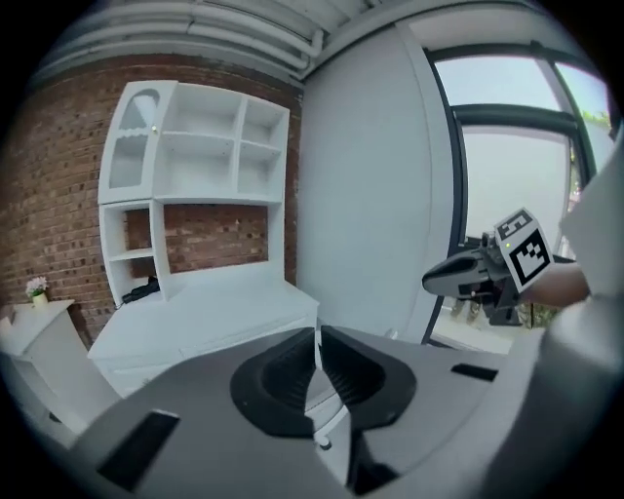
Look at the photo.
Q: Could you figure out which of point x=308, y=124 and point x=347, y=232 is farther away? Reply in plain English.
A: Between point x=308, y=124 and point x=347, y=232, the greater distance from the camera belongs to point x=308, y=124.
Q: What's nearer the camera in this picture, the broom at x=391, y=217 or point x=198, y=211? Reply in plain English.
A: The camera can't see the broom from here.
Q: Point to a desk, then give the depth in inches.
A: x=204, y=317, 20.0 inches
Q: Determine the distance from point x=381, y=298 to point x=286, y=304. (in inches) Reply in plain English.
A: Between point x=381, y=298 and point x=286, y=304, the distance is 20.6 inches.
